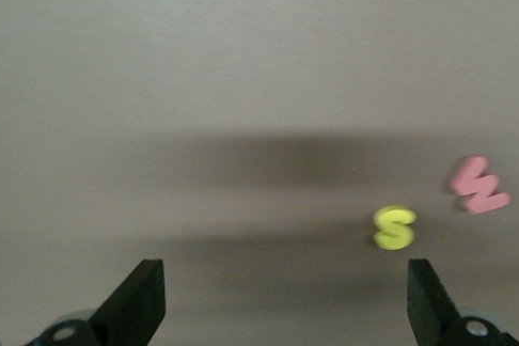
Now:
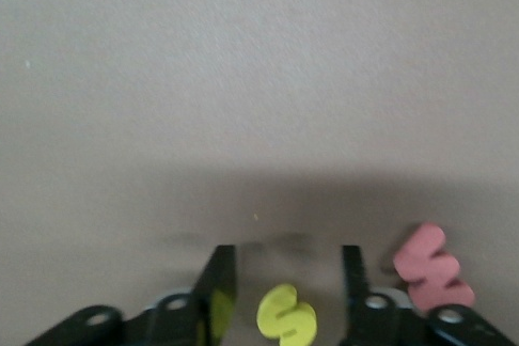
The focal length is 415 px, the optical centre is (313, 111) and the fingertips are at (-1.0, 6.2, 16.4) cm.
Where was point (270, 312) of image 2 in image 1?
[379, 224]
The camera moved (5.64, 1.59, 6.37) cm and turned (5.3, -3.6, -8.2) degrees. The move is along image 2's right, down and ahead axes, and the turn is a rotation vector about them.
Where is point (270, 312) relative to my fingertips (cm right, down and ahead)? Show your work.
In image 1: (379, 224)
Lens distortion: small
Corrected for the turn = (379, 224) rotated by (-5.3, 3.6, 8.2) degrees = (388, 278)
Disparity in x = 388 − 270 = 118 px
Pixels from centre = 388 − 313 = 75 px
Depth = (focal length × move right − pixels from centre × move ahead) / disparity = (415 × 5.64 − 75 × 6.37) / 118 = (2340.6 − 477.75) / 118 = 1862.85 / 118 = 15.8 cm
Right of the camera = (x − centre x) × depth / focal length = (270 − 313) × 15.8 / 415 = -1.6 cm
Down from the camera = (y − centre y) × depth / focal length = (312 − 111) × 15.8 / 415 = 7.7 cm
Offset = (right, down, depth) − fingertips = (-1.6, 7.7, 15.8) − (-1.0, 6.2, 16.4) = (-0.6, 1.5, -0.6) cm
Between the fingers? maybe
